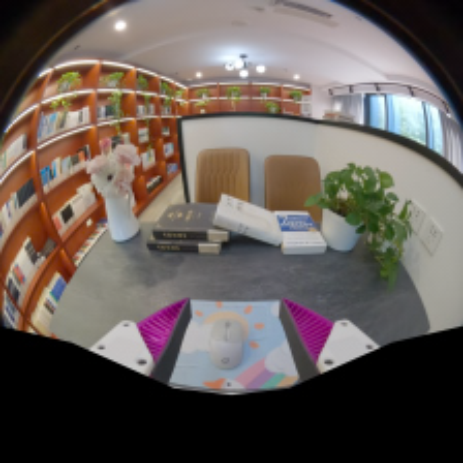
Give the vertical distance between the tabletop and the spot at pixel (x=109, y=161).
29.9 centimeters
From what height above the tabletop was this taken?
35.6 centimeters
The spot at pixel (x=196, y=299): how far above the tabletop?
0.0 centimeters
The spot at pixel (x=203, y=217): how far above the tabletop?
6.6 centimeters
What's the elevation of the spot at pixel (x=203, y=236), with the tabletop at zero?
4.9 centimeters
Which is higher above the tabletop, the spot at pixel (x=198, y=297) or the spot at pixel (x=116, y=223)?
the spot at pixel (x=116, y=223)
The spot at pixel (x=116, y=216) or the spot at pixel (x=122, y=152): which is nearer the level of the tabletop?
the spot at pixel (x=116, y=216)
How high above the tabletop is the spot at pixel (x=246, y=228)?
6.6 centimeters
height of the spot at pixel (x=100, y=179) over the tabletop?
25.2 centimeters
